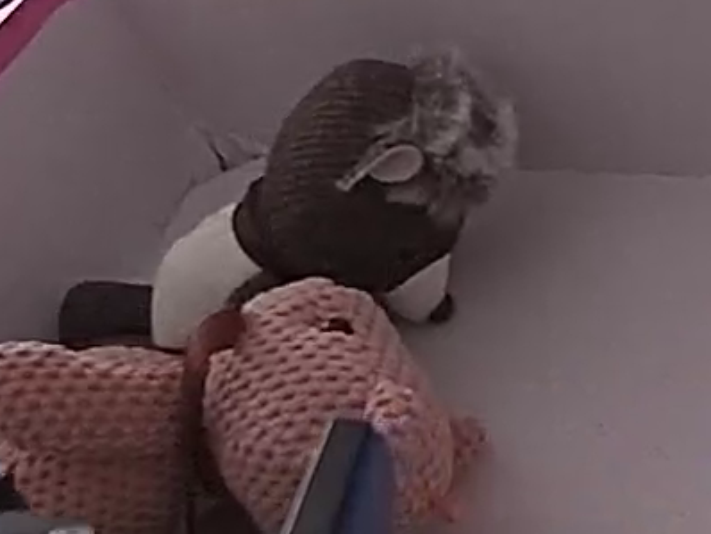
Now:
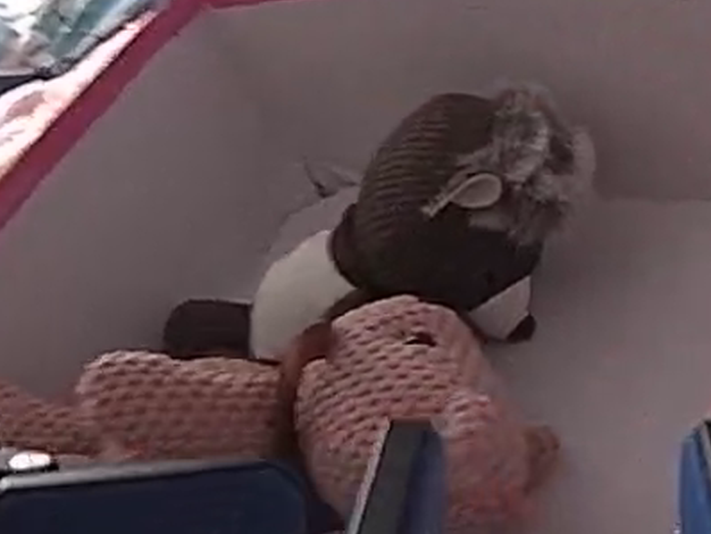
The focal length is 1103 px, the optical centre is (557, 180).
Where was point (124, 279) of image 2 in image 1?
[14, 258]
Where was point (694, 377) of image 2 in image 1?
[628, 362]
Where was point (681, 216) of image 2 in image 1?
[608, 190]
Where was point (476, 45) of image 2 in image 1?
[392, 7]
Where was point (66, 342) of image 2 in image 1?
out of view
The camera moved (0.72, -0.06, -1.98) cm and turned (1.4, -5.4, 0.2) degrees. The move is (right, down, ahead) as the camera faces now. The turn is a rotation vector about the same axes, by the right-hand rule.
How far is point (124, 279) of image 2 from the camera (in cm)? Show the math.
In image 1: (14, 258)
Lens distortion: too large to triangulate
Depth by eye ≈ 35.5 cm
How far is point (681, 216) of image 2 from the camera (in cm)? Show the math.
In image 1: (608, 190)
Lens distortion: small
With the camera's turn undone = (608, 190) rotated by (-1.4, 5.4, -0.2) degrees = (713, 217)
Parallax in x = 713 − 681 = 32 px
Pixels from centre = 713 − 557 = 156 px
Depth = (focal length × move right − pixels from centre × move ahead) ÷ parallax = (1103 × 0.72 − 156 × (-1.98)) ÷ 32 = (794.16 − (-308.88)) ÷ 32 = 1103.04 ÷ 32 = 34.5 cm
